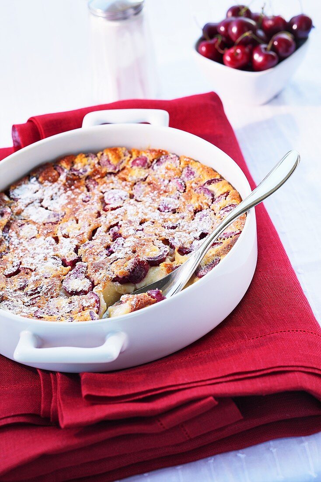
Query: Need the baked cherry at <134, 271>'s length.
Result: 2.8 cm
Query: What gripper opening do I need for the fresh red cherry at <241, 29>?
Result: 2.7 cm
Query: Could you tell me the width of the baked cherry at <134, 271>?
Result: 1.8 cm
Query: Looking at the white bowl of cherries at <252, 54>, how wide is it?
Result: 11.6 cm
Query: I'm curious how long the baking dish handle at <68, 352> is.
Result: 7.7 cm
